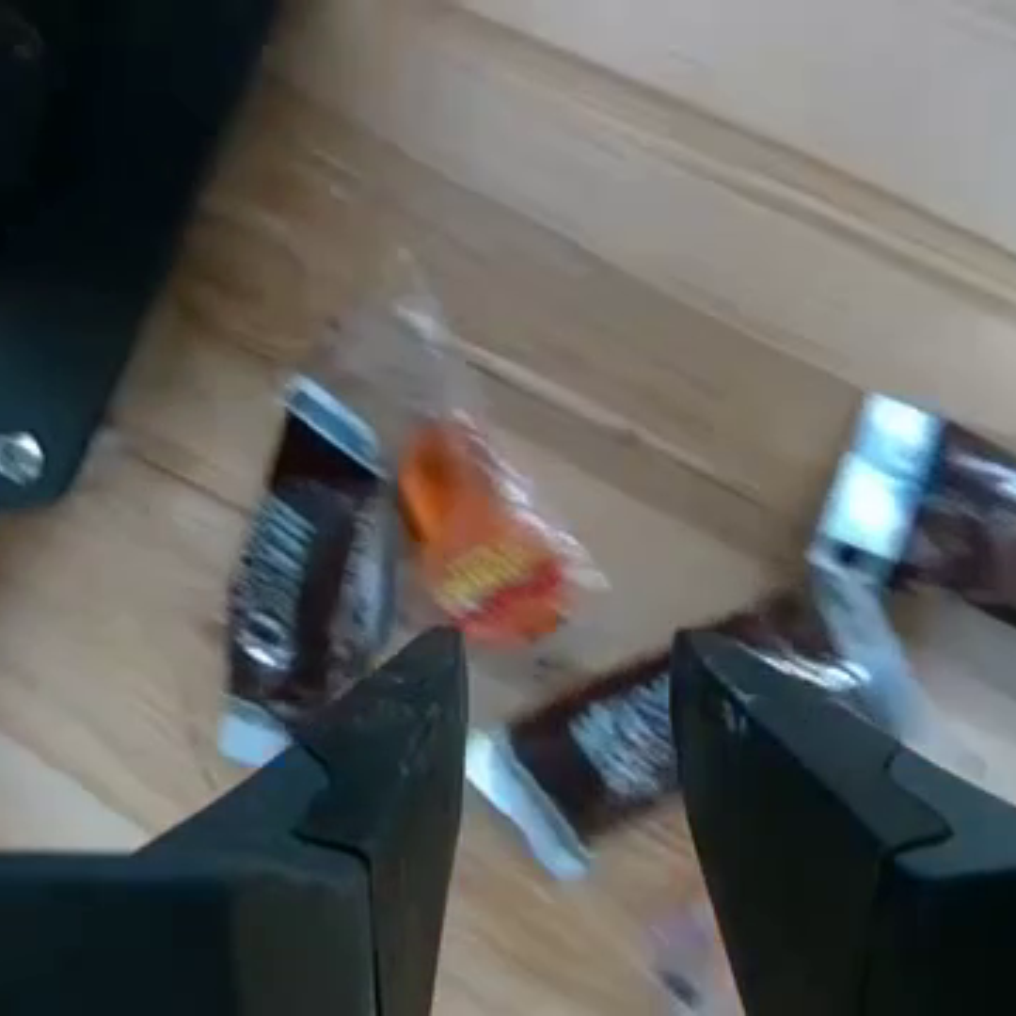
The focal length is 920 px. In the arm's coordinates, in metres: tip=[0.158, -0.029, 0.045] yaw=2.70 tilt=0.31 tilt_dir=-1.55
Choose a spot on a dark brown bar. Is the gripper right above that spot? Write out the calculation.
Dark brown bar: at (627, 740)
Where the gripper would land: (599, 592)
Gap right in the picture ≈ 0.005 m
Gap up in the picture ≈ -0.025 m
Picture right, in the arm's axes = (cos(yaw), sin(yaw)) = (cos(2.70), sin(2.70)) = (-0.904, 0.427)
Picture up, in the arm's axes = (-sin(yaw), cos(yaw)) = (-0.427, -0.904)
Move = gap right * picture right + gap up * picture up = 0.005 * (-0.904, 0.427) + (-0.025) * (-0.427, -0.904) = (0.006, 0.025) m
New position = tip + move = (0.158, -0.029) + (0.006, 0.025) = (0.164, -0.004) m
Distance to move = sqrt(0.006^2 + 0.025^2) = 0.026 m
Lined up (within 0.02 m)? 0.026 >= 0.02, so no
